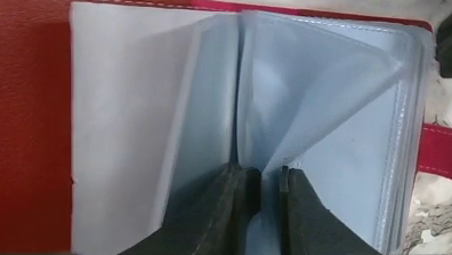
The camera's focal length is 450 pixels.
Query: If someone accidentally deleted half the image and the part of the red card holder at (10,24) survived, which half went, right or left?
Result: right
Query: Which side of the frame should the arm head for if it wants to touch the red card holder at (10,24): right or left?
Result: left
